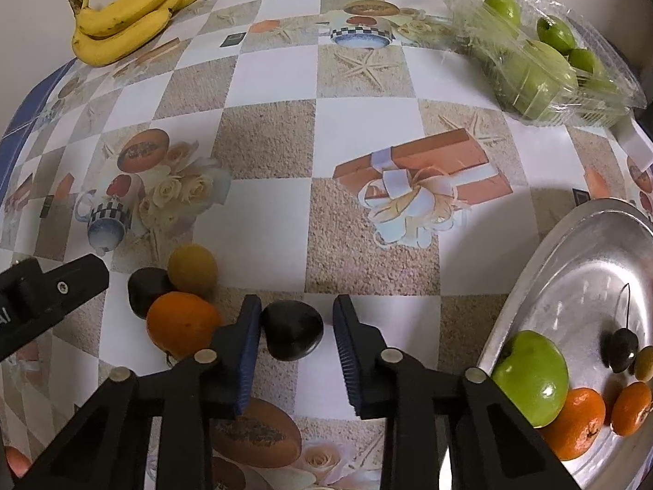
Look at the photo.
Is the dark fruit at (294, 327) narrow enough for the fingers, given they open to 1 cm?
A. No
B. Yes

A

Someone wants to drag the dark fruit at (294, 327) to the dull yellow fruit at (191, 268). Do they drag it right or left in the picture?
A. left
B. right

A

